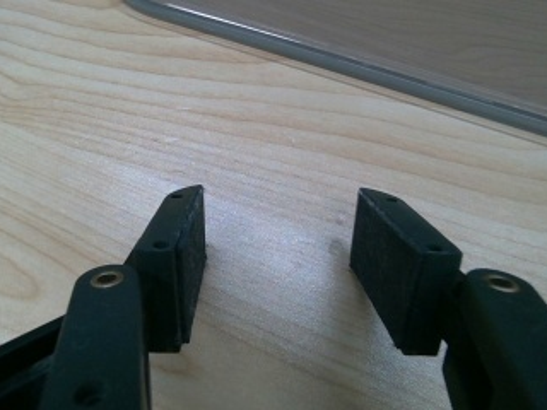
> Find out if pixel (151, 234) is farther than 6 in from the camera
Nope.
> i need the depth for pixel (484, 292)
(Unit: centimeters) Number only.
6.4
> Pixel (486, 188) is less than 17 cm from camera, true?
Yep.
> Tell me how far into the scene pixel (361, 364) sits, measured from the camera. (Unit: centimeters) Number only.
9.6
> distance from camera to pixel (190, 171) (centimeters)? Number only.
12.2
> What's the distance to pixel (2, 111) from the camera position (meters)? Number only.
0.130
